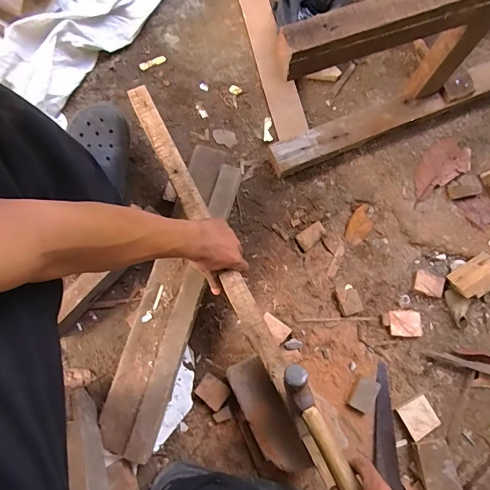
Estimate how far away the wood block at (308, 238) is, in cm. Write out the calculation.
Edges: (298, 245), (323, 226)
Real size ≈ 6.2 cm
Apparent size = √((323 − 298)² + (245 − 226)²) = 31 px
Focal length ≈ 400 px
Distance = focal length × real size / apparent size = 400 × 6.2 / 31 = 80.0 cm
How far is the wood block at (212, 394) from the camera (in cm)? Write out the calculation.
Edges: (199, 382), (225, 402)
Real size ≈ 5.7 cm
Apparent size = √((225 − 199)² + (402 − 382)²) = 33 px
Distance = focal length × real size / apparent size = 400 × 5.7 / 33 = 69.1 cm
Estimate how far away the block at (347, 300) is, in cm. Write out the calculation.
Edges: (341, 285), (351, 316)
Real size ≈ 6.2 cm
Apparent size = √((351 − 341)² + (316 − 285)²) = 33 px
Distance = focal length × real size / apparent size = 400 × 6.2 / 33 = 75.2 cm
